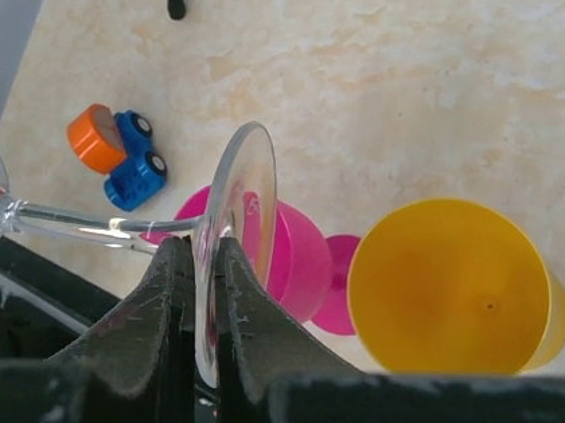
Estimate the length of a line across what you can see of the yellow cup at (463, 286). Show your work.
Physical size ≈ 8.6 cm
Edges: (349, 284), (563, 288)
Size in the image = √((563 - 349)² + (288 - 284)²) = 214 px
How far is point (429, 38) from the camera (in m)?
0.449
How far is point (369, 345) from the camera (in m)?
0.256
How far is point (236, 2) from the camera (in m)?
0.569
